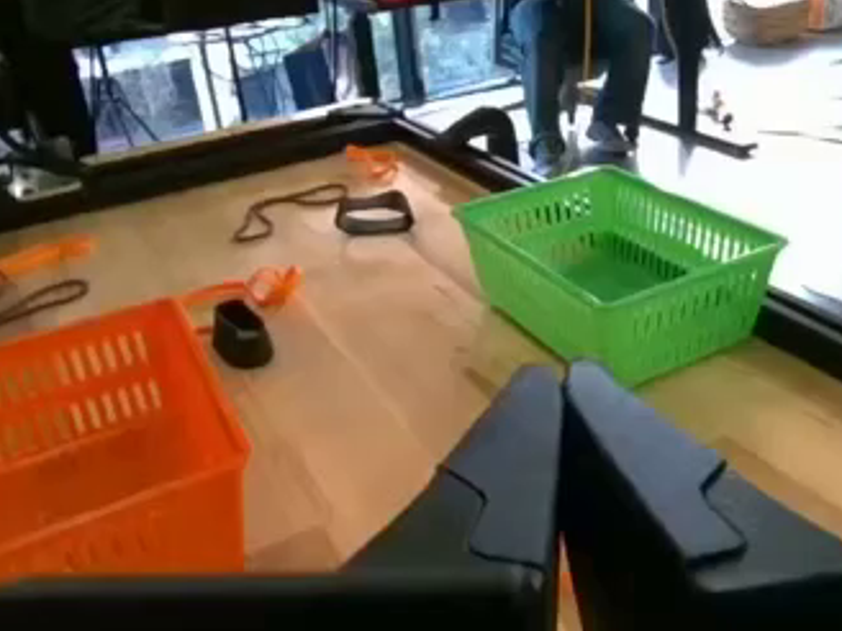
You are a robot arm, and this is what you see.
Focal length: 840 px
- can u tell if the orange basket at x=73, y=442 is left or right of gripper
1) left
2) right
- 1
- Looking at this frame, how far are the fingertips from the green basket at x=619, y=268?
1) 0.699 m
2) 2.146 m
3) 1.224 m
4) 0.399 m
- 4
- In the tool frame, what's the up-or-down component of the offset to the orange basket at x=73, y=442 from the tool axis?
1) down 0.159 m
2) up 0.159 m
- 1
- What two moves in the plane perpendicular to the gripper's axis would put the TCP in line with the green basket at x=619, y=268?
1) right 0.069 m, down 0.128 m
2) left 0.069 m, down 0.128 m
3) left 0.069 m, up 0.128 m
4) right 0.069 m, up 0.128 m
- 1
